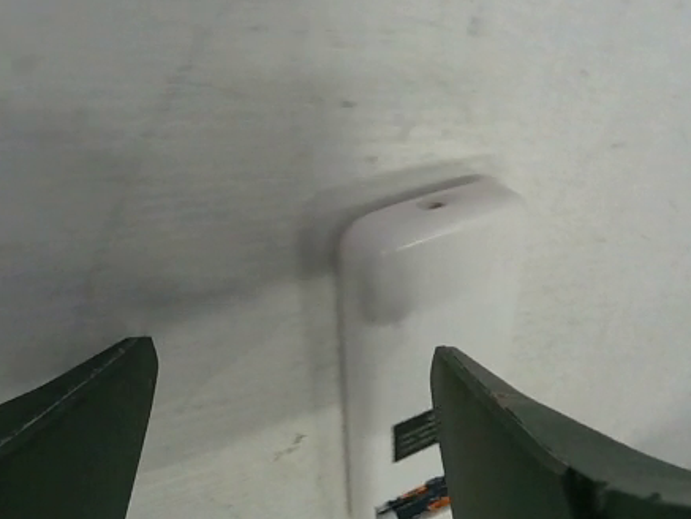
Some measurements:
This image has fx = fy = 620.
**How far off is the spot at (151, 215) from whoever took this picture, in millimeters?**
Depth: 138 mm.

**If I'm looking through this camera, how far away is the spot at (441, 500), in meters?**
It's about 0.225 m away.

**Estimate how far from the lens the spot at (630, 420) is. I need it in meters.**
0.298 m or so.

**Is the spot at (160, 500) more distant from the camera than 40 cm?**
Nope

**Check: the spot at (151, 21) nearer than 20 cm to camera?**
Yep

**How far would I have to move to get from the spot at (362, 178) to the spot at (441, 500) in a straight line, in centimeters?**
13.0 cm or so.

